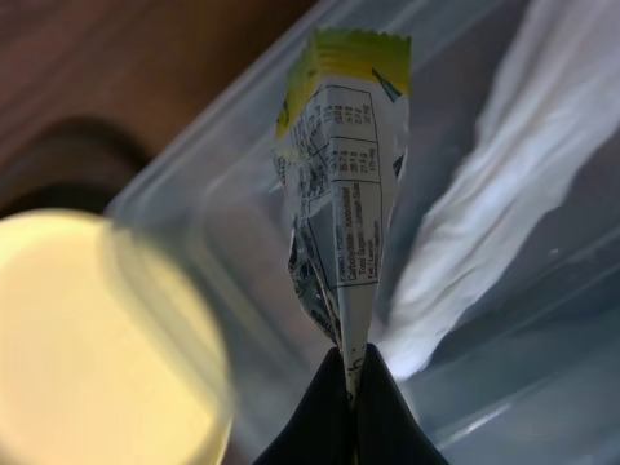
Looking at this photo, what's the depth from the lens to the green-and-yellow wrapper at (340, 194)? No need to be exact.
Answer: 0.08 m
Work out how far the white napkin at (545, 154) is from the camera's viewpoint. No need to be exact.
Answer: 0.16 m
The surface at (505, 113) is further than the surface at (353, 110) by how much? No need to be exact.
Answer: 0.08 m
